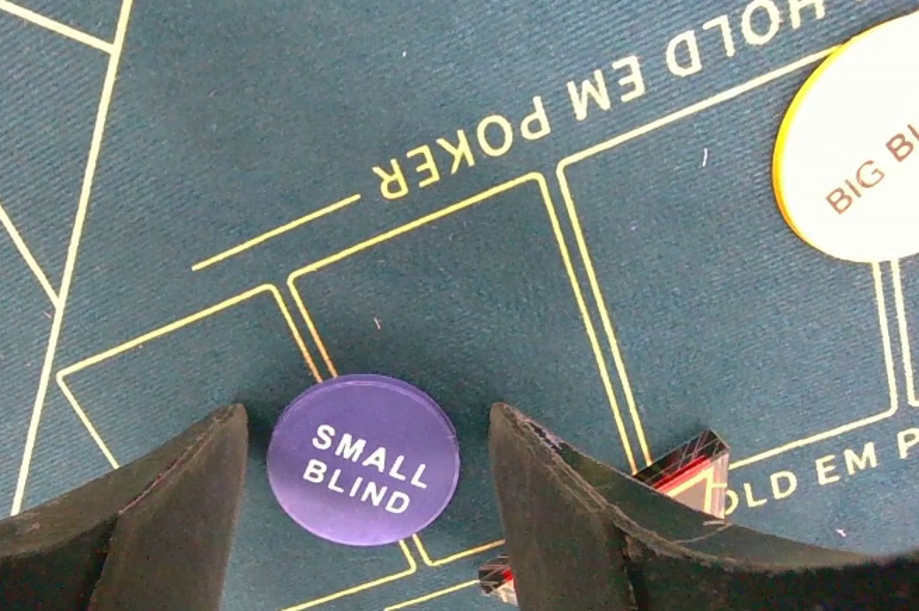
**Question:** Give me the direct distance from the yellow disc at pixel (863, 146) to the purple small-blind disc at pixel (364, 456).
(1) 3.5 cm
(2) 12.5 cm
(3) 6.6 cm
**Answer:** 2

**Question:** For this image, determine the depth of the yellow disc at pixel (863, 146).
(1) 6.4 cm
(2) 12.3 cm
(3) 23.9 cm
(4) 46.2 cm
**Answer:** 2

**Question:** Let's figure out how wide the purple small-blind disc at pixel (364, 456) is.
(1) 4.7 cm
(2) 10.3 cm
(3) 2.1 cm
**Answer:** 1

